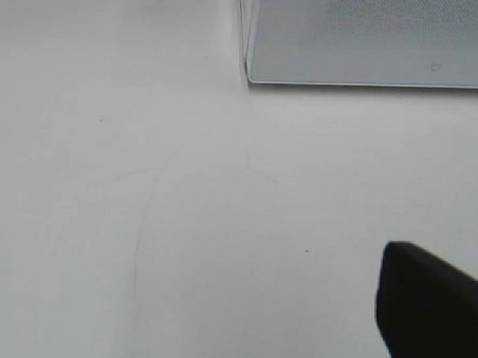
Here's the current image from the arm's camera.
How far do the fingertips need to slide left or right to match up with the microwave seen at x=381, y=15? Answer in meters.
0.189 m to the right
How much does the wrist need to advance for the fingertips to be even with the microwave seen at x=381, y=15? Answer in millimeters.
392 mm
